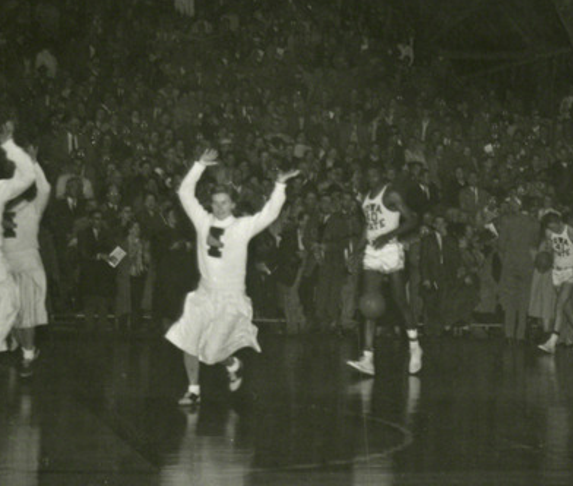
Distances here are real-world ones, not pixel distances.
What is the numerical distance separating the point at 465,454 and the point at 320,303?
31.1 feet

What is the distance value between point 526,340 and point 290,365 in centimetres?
520

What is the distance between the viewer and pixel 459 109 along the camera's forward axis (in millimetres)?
23041

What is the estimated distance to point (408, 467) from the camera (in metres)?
6.50

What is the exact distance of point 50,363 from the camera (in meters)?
11.3

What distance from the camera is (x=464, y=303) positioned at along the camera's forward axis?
16473 millimetres

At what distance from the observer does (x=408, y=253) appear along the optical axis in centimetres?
1612

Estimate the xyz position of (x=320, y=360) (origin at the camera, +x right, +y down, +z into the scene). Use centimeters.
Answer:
(37, 125, 1230)

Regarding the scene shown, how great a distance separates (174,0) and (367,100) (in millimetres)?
4676

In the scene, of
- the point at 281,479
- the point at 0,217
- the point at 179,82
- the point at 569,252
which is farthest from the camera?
the point at 179,82

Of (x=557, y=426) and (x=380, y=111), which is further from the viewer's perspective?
(x=380, y=111)

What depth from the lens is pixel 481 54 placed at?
25.0 meters

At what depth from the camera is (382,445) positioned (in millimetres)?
7164

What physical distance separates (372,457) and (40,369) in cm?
488

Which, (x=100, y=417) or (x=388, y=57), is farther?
(x=388, y=57)

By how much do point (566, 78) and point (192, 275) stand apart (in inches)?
419

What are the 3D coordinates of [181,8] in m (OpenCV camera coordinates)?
(-2.11, -4.76, 23.55)

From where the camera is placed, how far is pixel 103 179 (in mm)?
17156

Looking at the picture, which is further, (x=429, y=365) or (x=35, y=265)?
(x=429, y=365)

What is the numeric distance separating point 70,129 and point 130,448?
11.6 m

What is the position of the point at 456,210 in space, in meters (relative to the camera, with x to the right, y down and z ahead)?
(2.55, -0.49, 17.12)

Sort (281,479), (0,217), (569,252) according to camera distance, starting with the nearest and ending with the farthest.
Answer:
1. (281,479)
2. (0,217)
3. (569,252)

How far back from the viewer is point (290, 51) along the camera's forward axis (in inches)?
895
